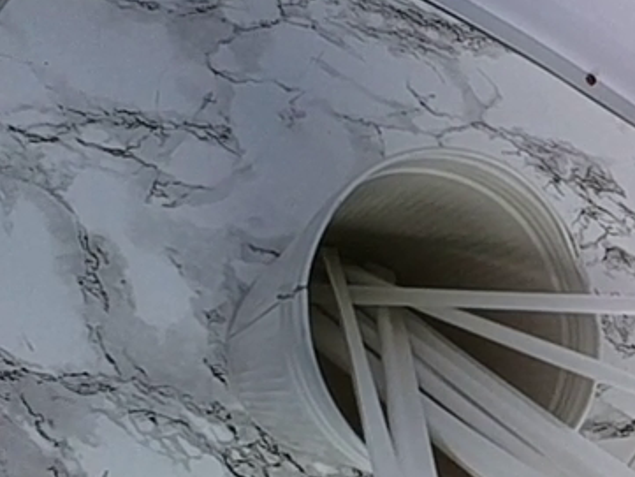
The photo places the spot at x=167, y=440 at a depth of 28cm.
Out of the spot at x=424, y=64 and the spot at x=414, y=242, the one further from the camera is the spot at x=424, y=64.
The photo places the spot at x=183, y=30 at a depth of 34cm.
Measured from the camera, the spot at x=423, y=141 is 36cm away.
